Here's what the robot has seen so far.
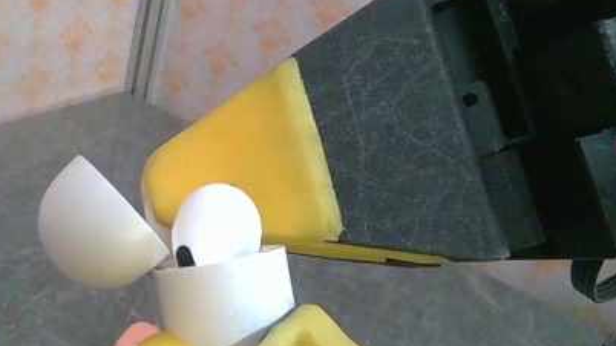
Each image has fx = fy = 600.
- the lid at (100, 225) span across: 1.9 cm
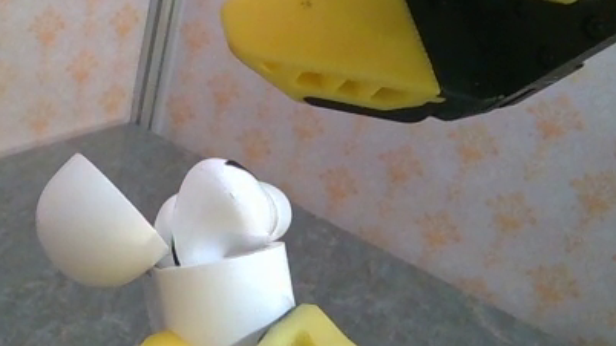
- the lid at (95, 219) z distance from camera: 8.4 cm
